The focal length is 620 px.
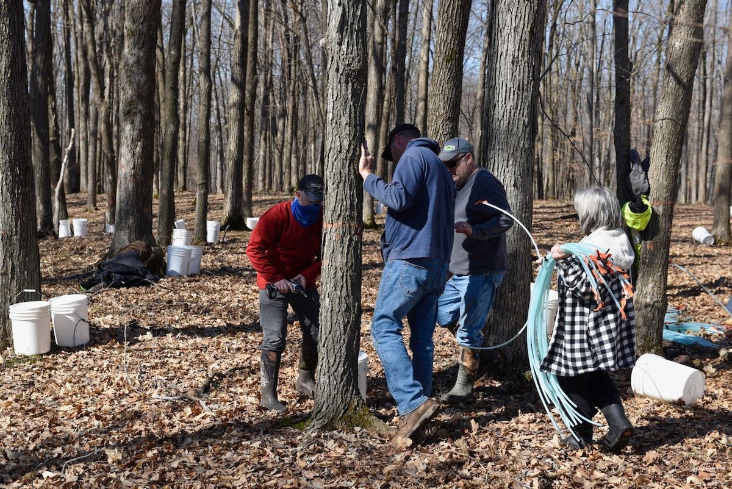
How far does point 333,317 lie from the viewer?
13.2ft

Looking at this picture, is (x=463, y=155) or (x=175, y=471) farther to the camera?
(x=463, y=155)

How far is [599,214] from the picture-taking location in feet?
12.6

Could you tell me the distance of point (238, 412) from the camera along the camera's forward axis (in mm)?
4668

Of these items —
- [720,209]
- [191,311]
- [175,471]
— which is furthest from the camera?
[720,209]

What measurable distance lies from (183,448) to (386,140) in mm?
13651

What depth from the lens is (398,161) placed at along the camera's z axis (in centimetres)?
440

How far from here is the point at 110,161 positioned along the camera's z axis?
15586mm

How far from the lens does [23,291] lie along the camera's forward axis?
616cm

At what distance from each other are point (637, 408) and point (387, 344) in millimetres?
2318

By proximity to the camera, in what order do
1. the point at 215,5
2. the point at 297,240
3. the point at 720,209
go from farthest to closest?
the point at 215,5
the point at 720,209
the point at 297,240

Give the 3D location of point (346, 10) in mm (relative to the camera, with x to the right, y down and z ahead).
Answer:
(-120, -1465, 3852)

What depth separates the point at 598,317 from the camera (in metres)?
3.82

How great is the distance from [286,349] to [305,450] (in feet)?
7.61

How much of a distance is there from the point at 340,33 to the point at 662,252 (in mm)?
3925

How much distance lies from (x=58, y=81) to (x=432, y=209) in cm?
5170

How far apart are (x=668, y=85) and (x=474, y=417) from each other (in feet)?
12.4

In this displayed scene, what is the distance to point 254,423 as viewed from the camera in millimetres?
4469

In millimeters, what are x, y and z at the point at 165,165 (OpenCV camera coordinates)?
(-3730, -1471, 11477)

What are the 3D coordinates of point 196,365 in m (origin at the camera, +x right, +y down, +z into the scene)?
(-1.59, 1.13, 5.77)

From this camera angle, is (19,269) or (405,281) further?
(19,269)

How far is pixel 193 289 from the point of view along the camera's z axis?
8711mm

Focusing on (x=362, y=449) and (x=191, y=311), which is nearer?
(x=362, y=449)
